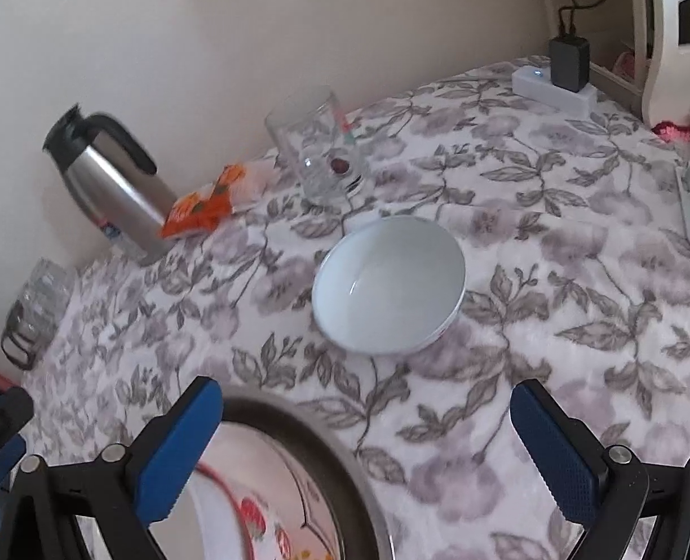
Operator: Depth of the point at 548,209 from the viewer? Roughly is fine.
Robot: ~27 centimeters.
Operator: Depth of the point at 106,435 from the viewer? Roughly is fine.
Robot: ~34 centimeters.
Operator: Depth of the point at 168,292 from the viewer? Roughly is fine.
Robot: ~43 centimeters.
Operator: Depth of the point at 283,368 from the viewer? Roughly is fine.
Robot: ~30 centimeters.
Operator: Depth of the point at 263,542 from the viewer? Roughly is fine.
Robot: ~14 centimeters.
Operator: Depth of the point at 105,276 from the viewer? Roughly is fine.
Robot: ~56 centimeters.
